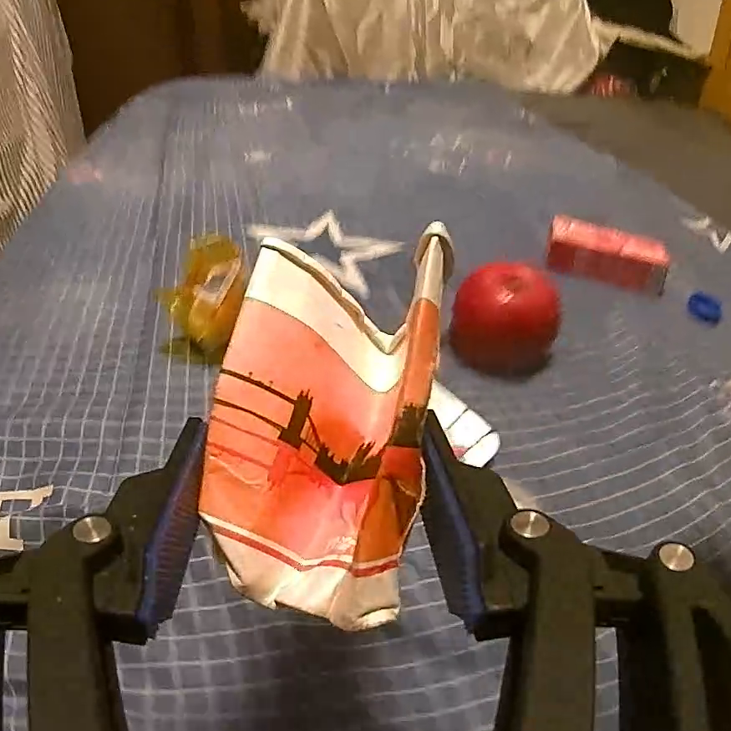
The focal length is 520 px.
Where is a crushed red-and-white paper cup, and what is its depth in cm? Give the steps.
Position in the image: (325, 423)
Edges: (218, 374), (420, 435)
Apparent span = sqrt((420 - 218)^2 + (435 - 374)^2) = 211 px
Physical span: about 4.4 cm
Distance = focal length * physical span / apparent span = 520 * 4.4 / 211 = 10.8 cm
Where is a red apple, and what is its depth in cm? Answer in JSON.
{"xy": [505, 317], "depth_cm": 31.5}
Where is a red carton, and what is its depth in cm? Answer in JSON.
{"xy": [609, 252], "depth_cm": 42.3}
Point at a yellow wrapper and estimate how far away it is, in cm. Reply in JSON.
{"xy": [208, 290], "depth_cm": 33.0}
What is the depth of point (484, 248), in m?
0.478
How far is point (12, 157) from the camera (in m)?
1.193
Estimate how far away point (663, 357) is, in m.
0.332
